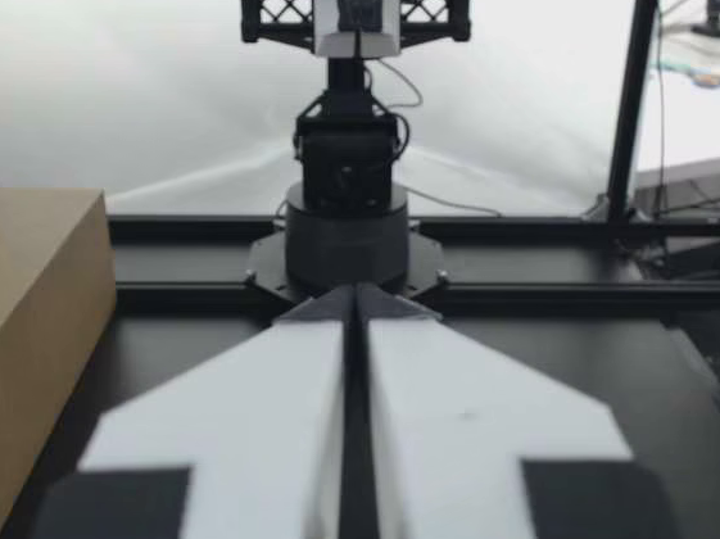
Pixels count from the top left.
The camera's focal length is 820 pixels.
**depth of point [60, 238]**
650 mm

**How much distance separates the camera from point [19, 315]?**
562 mm

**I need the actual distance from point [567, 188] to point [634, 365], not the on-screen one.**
348 mm

